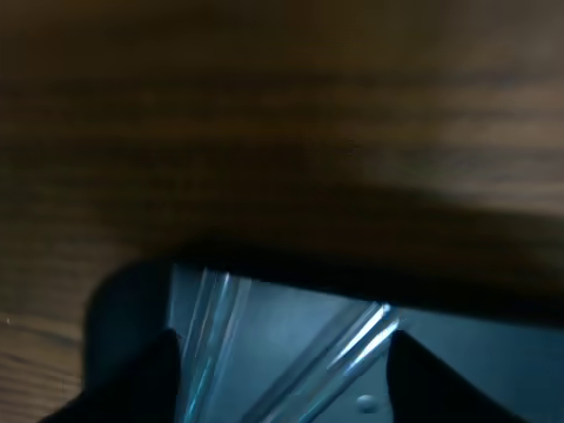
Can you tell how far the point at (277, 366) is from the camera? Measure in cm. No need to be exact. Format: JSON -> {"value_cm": 14}
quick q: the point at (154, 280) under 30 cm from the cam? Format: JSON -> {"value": true}
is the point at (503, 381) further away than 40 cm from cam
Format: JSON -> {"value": false}
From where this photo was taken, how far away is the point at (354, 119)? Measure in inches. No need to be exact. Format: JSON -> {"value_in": 5}
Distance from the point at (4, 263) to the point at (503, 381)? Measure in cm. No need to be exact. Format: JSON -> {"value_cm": 20}
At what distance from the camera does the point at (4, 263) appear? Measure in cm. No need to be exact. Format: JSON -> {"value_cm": 14}
